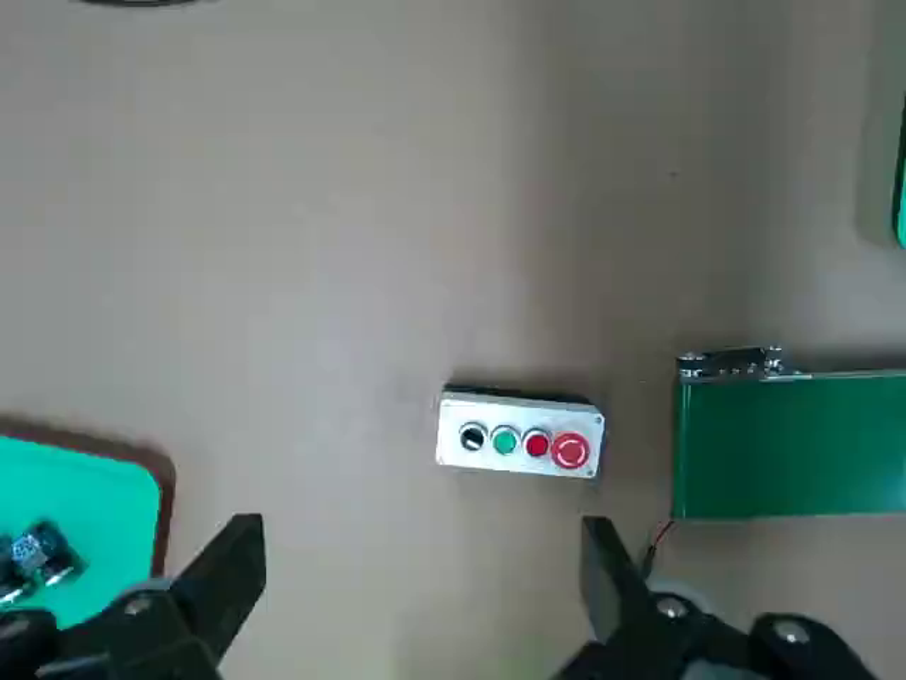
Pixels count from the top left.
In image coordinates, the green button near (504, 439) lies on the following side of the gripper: right.
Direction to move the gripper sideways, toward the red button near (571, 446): right.
